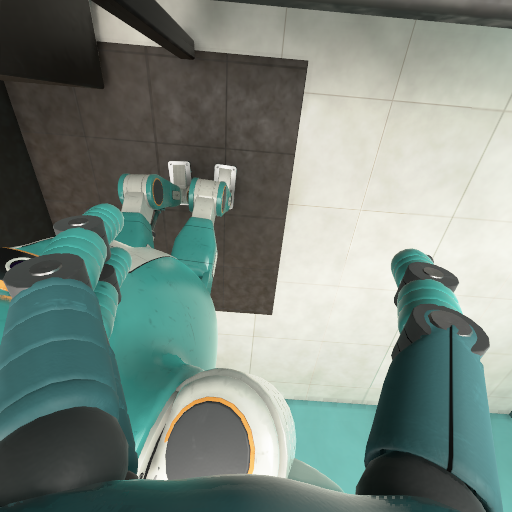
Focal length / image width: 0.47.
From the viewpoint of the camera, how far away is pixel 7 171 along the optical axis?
1033mm

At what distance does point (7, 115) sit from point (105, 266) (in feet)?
4.631

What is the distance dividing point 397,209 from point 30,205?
1.698 metres

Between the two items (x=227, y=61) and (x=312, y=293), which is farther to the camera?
(x=312, y=293)

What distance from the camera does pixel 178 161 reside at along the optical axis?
110.5cm

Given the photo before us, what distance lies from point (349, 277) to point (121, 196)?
1.169m

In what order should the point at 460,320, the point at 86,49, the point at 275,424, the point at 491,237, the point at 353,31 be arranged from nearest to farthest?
1. the point at 460,320
2. the point at 275,424
3. the point at 86,49
4. the point at 353,31
5. the point at 491,237

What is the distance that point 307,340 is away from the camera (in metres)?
1.659

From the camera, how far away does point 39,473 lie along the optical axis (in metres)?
0.032

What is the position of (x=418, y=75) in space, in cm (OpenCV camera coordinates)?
(61.1, -67.9, 95.5)

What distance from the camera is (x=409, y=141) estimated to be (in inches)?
41.99

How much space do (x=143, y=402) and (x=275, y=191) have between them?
1.084 m

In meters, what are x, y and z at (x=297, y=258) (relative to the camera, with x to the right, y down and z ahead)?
(0.222, 0.013, 1.357)

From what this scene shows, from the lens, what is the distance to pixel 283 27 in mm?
897

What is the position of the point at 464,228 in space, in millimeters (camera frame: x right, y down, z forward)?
(1028, -136, 1252)

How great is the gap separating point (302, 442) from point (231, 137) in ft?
6.323

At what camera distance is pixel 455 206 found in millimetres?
1199

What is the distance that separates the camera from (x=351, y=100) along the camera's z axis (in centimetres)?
100.0

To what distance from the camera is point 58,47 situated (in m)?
0.725

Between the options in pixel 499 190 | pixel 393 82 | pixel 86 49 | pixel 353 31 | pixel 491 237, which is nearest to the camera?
pixel 86 49

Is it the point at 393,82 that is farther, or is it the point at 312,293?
the point at 312,293

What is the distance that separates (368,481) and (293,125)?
115.8 centimetres

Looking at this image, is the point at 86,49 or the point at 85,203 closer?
the point at 86,49
